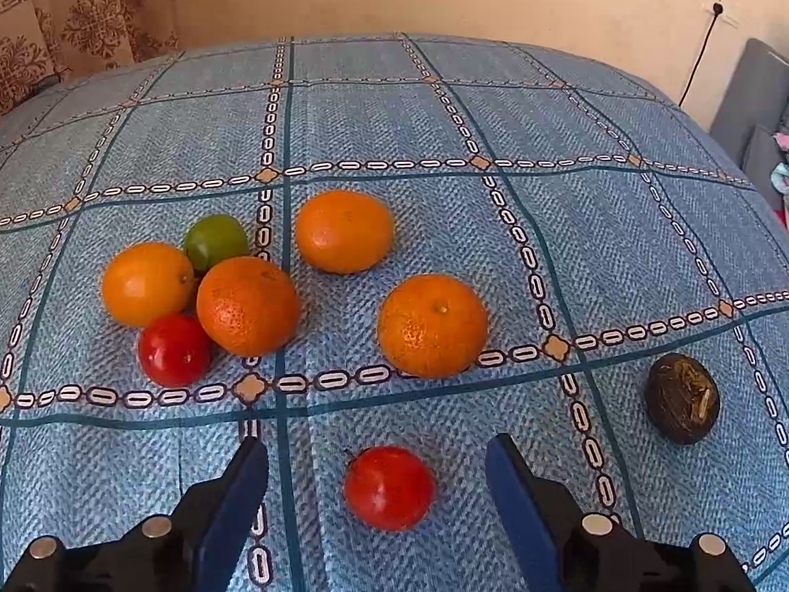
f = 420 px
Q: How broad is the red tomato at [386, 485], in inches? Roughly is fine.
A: 1 inch
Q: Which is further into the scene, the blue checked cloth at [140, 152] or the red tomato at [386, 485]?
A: the blue checked cloth
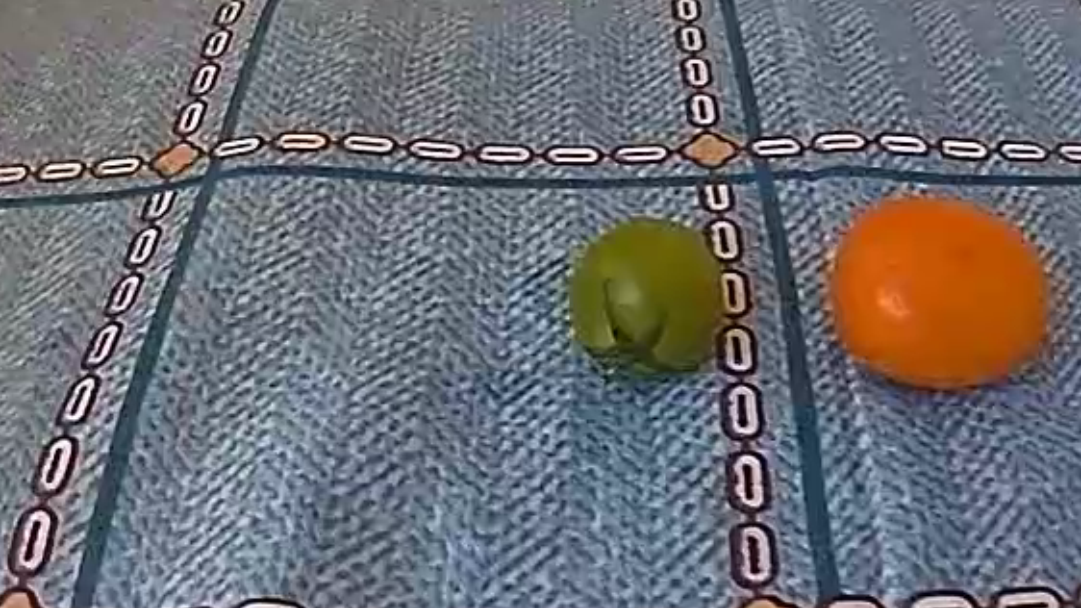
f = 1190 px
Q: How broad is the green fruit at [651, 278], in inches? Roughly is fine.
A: 1 inch
